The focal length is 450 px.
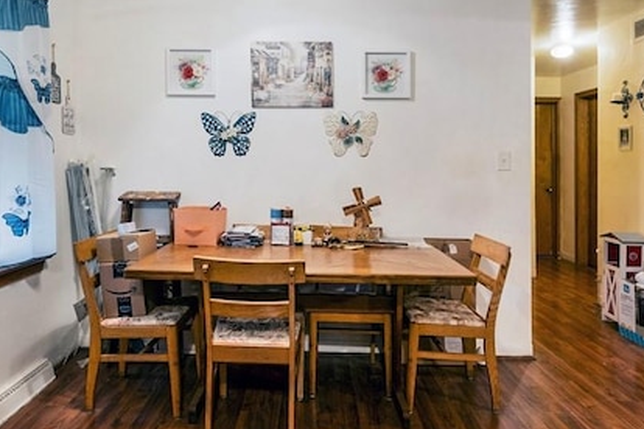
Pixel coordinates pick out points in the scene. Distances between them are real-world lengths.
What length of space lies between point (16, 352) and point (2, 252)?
60 centimetres

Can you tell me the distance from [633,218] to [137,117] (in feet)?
13.1

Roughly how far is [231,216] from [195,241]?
41cm

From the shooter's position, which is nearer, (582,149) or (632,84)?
(632,84)

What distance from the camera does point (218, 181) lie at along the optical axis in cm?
304

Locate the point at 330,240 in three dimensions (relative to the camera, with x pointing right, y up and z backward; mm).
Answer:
(48, -151, -2841)

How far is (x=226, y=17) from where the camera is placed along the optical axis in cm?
292

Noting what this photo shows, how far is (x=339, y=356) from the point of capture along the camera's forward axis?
10.2ft

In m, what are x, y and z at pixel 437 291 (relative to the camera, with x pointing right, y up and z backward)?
(0.72, -0.47, -2.92)

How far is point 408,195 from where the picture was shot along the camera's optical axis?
3078 mm

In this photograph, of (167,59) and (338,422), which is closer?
(338,422)

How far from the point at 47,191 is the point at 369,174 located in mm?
1938

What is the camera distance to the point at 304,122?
3002mm

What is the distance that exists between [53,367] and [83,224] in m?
0.86

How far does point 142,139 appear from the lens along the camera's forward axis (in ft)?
9.85

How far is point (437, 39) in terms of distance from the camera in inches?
117

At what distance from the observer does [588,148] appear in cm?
561

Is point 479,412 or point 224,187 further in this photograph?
point 224,187

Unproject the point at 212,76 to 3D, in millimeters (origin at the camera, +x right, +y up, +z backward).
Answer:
(-741, 930, -2953)

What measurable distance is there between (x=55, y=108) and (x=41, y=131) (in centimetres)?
34

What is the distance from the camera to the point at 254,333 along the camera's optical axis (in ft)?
6.87

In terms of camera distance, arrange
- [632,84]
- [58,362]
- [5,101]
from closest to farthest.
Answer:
1. [5,101]
2. [58,362]
3. [632,84]

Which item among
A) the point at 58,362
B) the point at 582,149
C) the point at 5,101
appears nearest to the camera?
the point at 5,101
